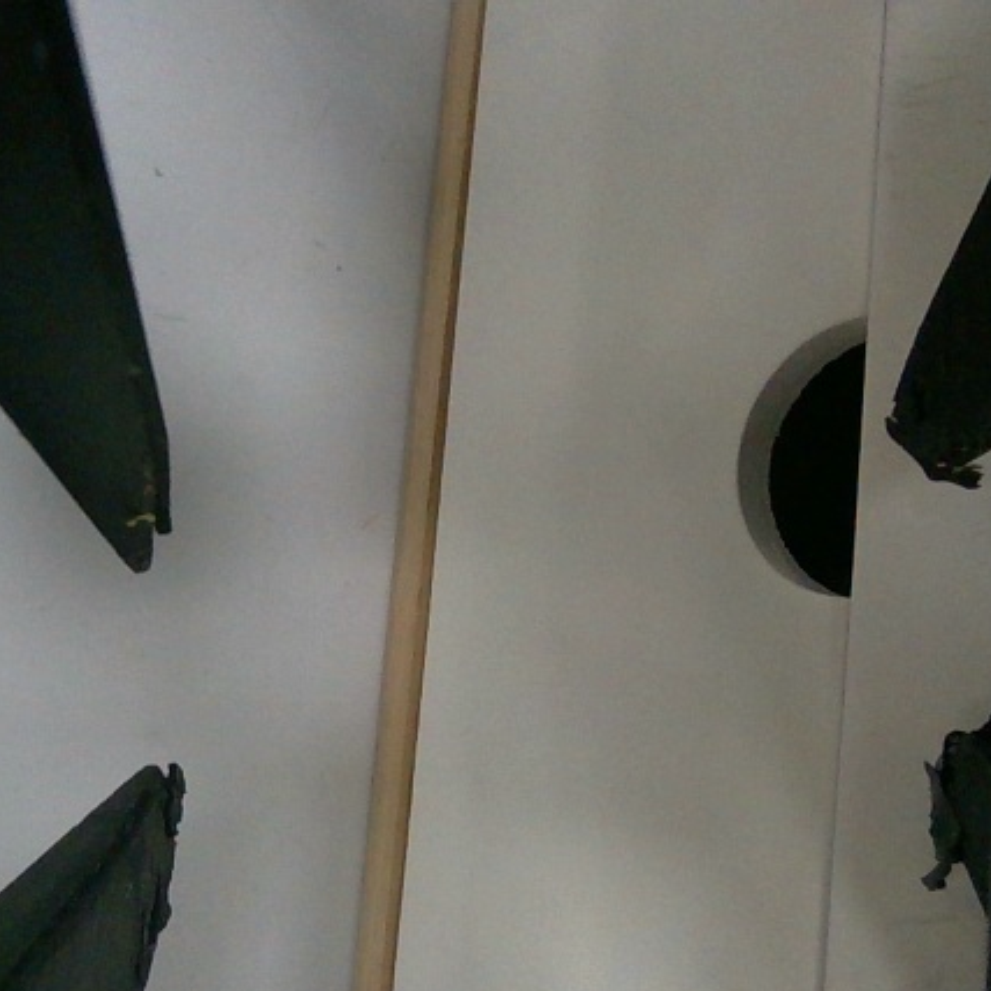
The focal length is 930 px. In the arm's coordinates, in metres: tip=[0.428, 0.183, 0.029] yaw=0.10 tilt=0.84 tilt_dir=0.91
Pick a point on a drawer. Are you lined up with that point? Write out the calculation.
Drawer: at (929, 189)
Where the gripper would land, going straight down: (131, 690)
Gap right in the picture ≈ 0.048 m
Gap up in the picture ≈ 0.072 m
Picture right, in the arm's axes = (cos(yaw), sin(yaw)) = (cos(0.10), sin(0.10)) = (0.995, 0.100)
Picture up, in the arm's axes = (-sin(yaw), cos(yaw)) = (-0.100, 0.995)
Move = gap right · picture right + gap up · picture up = 0.048 · (0.995, 0.100) + 0.072 · (-0.100, 0.995) = (0.041, 0.076) m
New position = tip + move = (0.428, 0.183) + (0.041, 0.076) = (0.469, 0.259) m
Length of the move = √(0.041² + 0.076²) = 0.086 m
Lined up (within 0.02 m)? 0.086 ≥ 0.02, so no
